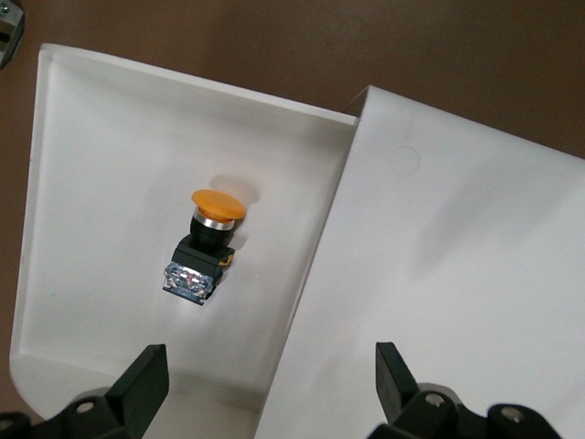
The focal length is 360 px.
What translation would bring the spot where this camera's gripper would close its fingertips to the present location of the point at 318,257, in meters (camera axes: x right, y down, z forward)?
(0.024, -0.039, 0.035)

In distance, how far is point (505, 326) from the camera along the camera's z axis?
7.99 inches

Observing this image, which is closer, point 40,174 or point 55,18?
point 40,174

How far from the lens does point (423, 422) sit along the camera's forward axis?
94mm

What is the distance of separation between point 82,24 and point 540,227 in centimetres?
53.4

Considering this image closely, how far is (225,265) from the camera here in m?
0.28

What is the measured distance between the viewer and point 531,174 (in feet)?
0.60

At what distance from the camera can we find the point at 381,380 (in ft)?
0.45

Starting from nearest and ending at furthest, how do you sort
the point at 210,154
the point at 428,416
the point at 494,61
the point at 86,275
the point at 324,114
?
1. the point at 428,416
2. the point at 324,114
3. the point at 210,154
4. the point at 86,275
5. the point at 494,61

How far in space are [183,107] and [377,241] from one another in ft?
0.56

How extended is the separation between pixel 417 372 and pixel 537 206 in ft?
0.38

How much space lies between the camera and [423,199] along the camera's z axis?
7.43 inches

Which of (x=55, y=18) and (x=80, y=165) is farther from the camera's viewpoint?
(x=55, y=18)

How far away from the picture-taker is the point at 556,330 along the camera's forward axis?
0.20m

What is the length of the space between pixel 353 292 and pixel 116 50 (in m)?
0.44

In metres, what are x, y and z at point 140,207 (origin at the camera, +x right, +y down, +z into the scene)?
(-0.123, -0.011, 0.280)

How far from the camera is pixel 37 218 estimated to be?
0.28m

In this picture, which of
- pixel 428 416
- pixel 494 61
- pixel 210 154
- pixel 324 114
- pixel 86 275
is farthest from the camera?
pixel 494 61

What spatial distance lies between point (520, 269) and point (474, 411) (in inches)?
3.70

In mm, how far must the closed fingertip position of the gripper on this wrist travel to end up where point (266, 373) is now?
155

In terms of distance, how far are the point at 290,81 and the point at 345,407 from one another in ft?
1.22

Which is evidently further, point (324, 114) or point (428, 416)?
point (324, 114)

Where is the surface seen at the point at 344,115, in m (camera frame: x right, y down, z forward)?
(0.027, -0.058, 0.194)

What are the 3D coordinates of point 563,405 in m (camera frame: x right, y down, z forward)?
(0.163, 0.112, 0.213)

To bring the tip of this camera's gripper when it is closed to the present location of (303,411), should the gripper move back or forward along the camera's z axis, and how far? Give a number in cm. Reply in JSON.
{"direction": "forward", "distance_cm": 5.8}

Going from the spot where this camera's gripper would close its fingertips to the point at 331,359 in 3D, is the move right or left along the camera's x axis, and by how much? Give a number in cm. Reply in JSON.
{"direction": "right", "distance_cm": 3.3}

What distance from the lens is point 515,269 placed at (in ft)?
0.64
